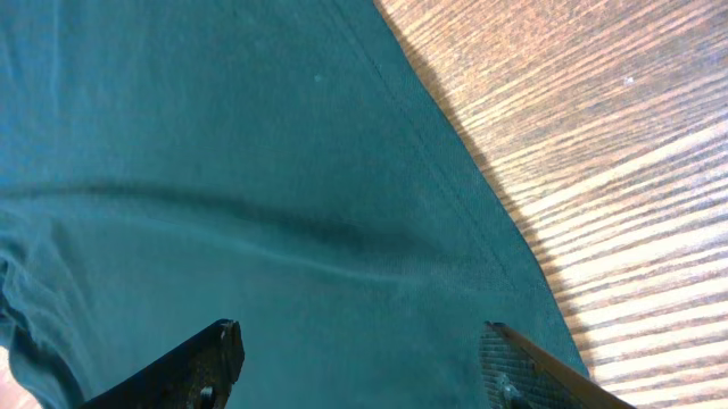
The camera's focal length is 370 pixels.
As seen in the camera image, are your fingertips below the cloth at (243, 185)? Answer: yes
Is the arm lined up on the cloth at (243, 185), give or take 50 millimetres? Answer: no
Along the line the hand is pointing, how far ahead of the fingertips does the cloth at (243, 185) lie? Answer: approx. 0.138 metres
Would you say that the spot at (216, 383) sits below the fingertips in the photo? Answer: yes
